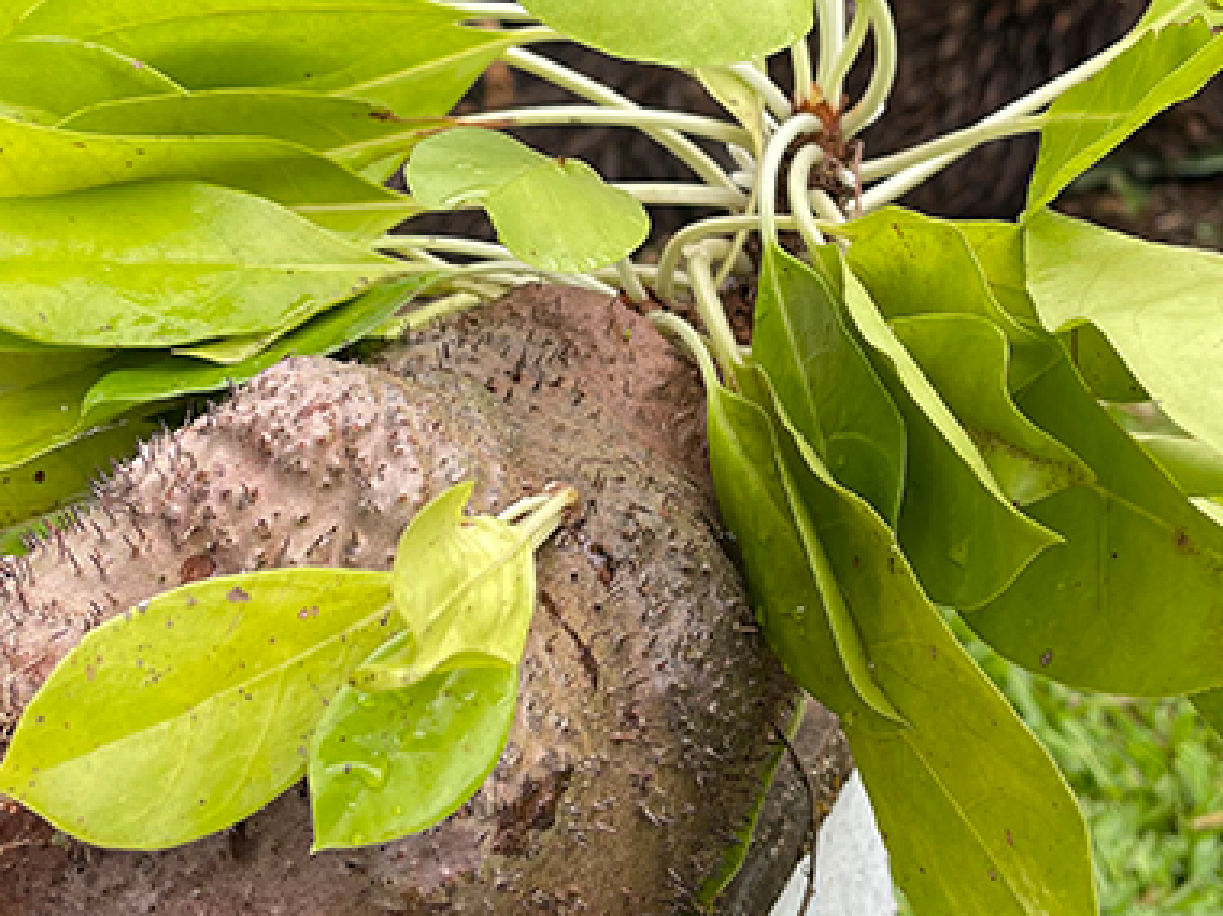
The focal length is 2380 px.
the green leaf at [982, 833] camera depth: 47 cm.
the pale green stem at [976, 133] distance to camera: 55 cm.
pixel [30, 240] depth: 50 cm.
range to pixel [275, 272]: 52 cm.
distance the pale green stem at [976, 133] to pixel [30, 240]: 21 cm.
